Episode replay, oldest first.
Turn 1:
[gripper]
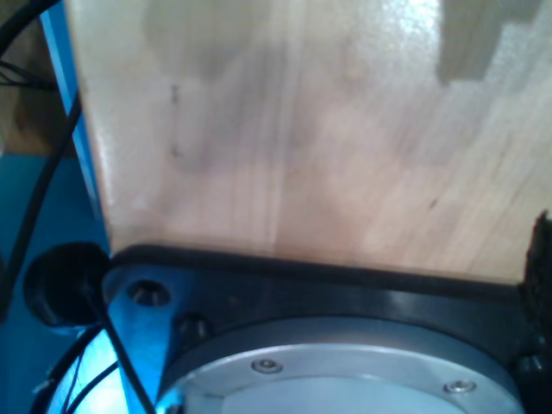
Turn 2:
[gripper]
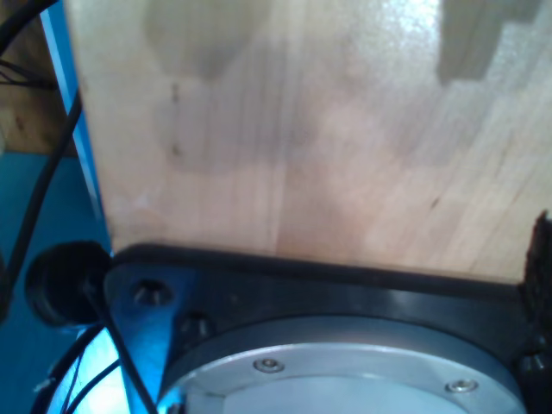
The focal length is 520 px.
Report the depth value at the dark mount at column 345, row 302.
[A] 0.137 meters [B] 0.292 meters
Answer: [A] 0.137 meters
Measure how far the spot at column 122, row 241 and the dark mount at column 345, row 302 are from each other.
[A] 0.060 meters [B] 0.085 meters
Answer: [A] 0.060 meters
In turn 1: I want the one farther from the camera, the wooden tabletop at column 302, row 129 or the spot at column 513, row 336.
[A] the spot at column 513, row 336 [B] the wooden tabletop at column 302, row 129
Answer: [A] the spot at column 513, row 336
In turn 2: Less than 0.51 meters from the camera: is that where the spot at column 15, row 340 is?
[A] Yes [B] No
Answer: [B] No
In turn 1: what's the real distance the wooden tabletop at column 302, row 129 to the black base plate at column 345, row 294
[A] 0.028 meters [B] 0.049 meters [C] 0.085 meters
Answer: [B] 0.049 meters
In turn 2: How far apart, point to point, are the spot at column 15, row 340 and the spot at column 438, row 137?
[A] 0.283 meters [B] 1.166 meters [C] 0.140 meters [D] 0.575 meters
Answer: [B] 1.166 meters
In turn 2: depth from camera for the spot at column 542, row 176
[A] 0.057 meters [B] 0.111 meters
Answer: [B] 0.111 meters
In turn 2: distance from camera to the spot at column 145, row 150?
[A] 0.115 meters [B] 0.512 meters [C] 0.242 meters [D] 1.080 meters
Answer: [A] 0.115 meters
